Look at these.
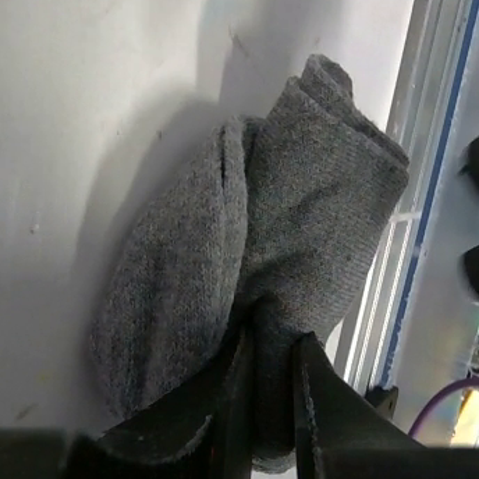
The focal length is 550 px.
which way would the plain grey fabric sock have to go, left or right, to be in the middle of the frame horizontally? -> right
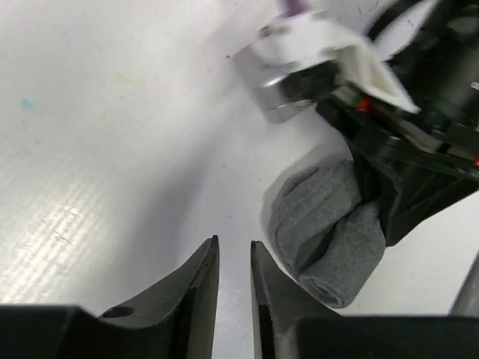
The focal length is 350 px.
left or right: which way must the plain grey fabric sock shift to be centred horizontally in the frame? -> left
